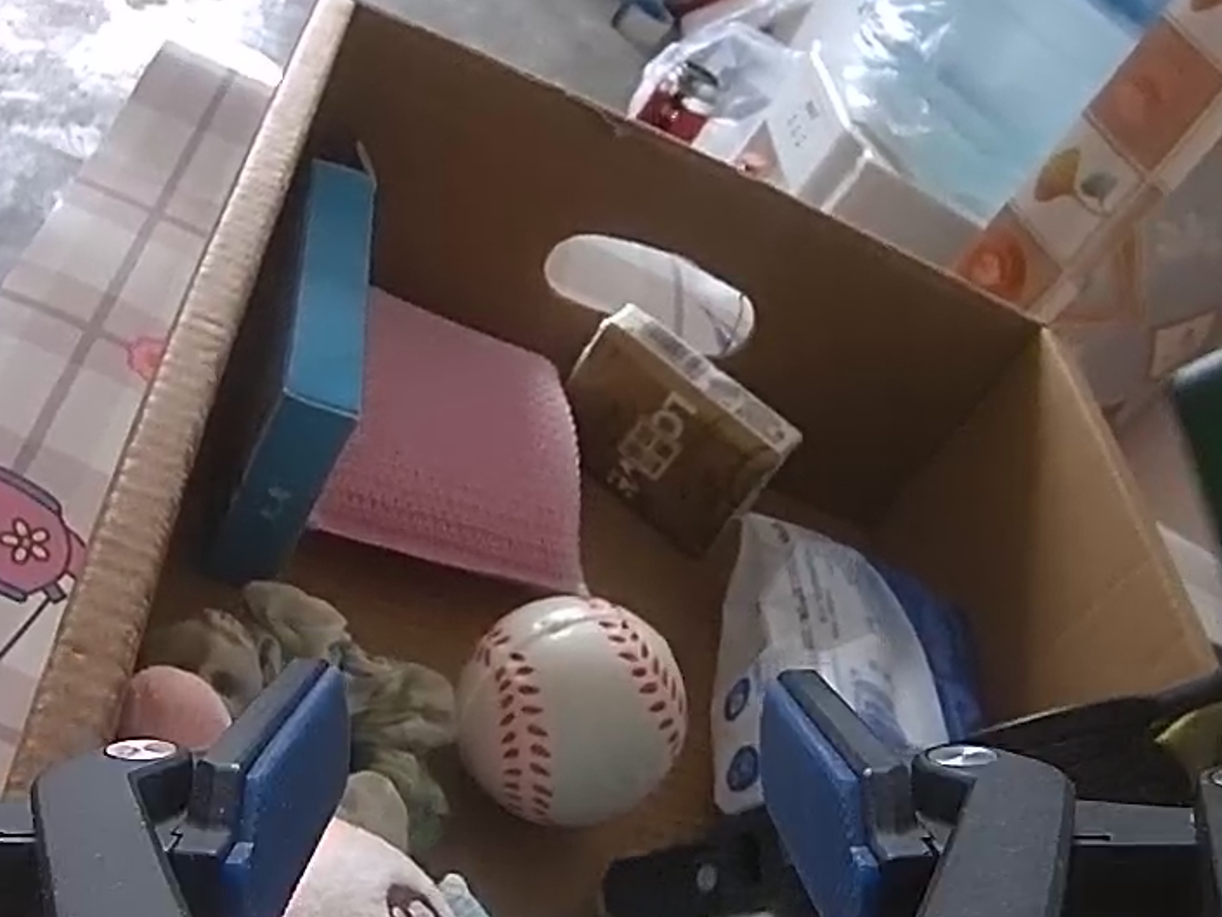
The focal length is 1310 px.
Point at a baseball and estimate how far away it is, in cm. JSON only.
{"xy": [567, 699], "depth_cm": 29.2}
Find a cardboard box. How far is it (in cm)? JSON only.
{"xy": [952, 448], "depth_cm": 46.7}
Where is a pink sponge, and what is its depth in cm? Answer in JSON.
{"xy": [461, 463], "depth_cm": 37.1}
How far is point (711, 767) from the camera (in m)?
0.358
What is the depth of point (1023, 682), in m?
0.383
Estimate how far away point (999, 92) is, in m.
1.050
